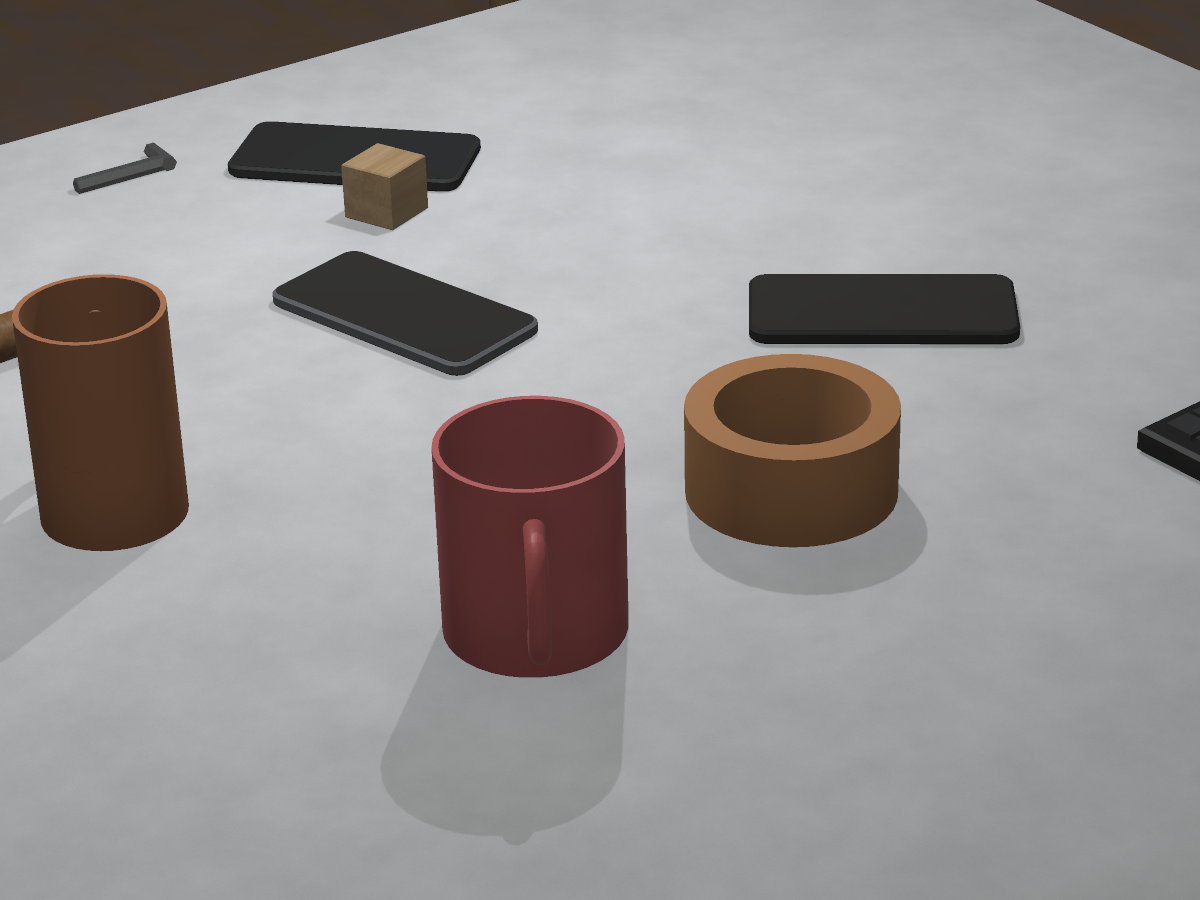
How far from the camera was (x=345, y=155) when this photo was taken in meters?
1.779

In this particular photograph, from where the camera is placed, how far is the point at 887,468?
140.6cm

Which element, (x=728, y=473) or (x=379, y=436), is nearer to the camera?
(x=728, y=473)

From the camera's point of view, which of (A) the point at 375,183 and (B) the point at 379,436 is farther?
(A) the point at 375,183

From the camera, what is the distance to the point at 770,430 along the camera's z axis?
147.0cm

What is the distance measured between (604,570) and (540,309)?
1.129 feet

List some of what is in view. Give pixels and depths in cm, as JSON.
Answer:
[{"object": "phone", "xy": [883, 309], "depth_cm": 159.0}]

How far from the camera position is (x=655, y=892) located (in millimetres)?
1179

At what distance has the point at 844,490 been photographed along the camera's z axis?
1390mm

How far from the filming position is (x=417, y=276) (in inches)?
64.46

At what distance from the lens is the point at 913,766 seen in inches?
49.13

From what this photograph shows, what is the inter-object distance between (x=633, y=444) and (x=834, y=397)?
10.7 centimetres

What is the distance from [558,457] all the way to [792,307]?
28.8 centimetres

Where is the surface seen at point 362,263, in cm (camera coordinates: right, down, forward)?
(-13.3, -10.5, 165.3)

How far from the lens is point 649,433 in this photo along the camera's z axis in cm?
149.7

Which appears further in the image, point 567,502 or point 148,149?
point 148,149

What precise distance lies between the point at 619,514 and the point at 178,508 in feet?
0.811

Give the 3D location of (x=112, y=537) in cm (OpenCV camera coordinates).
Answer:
(-23.3, 4.2, 140.8)
